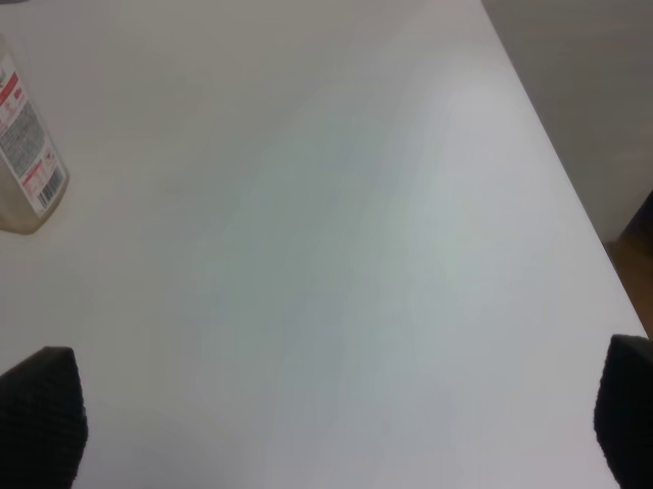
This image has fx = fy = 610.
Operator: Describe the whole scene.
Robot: A plain white tabletop fills most of the view, with a pale container bearing a red and white label and a barcode at the left edge. Two black gripper fingers show at the lower left and lower right corners. Beyond the table's right edge there is a grey area and a small brown patch.
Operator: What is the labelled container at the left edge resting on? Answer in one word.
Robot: Table
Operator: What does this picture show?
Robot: It shows a mostly bare white table seen from above between two black gripper fingers, with part of a labelled container at the left edge.
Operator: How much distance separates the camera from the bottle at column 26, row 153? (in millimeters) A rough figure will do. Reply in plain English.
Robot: That's 386 mm.
